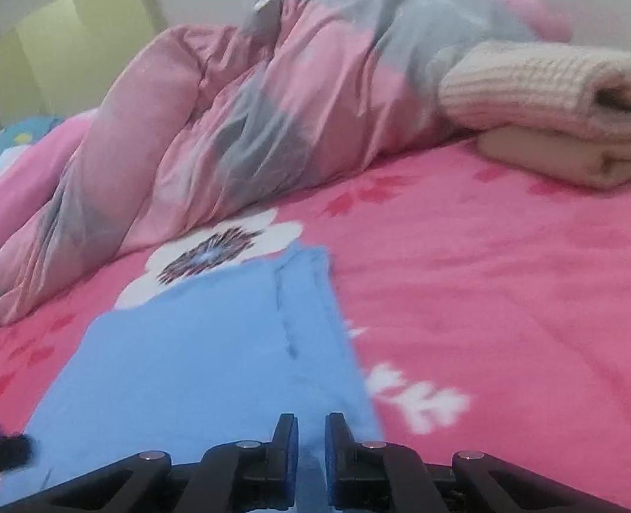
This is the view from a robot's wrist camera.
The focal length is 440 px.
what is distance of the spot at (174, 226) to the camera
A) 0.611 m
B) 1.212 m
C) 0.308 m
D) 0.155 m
A
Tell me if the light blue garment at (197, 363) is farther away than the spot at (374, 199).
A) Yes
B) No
B
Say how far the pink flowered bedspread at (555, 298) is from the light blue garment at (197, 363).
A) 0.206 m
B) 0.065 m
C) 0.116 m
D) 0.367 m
A
